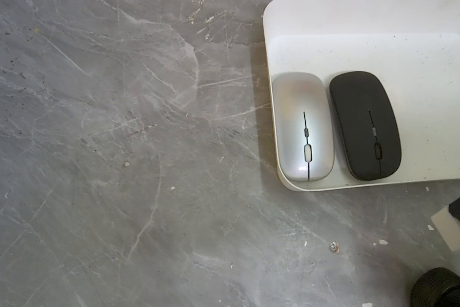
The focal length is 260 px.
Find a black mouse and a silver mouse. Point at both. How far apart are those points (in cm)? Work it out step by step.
Black mouse: at (364, 110), depth ≈ 25.8 cm
Silver mouse: at (303, 115), depth ≈ 24.9 cm
Offset across the image ≈ 6.3 cm
Depth offset = 25.8 − 24.9 = 0.9 cm
Total distance = √(offset across the image² + depth offset²) = √(6.3² + 0.9²) = 6.4 cm
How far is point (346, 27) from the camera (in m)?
0.292
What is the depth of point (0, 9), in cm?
27.1
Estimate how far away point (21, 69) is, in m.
0.260
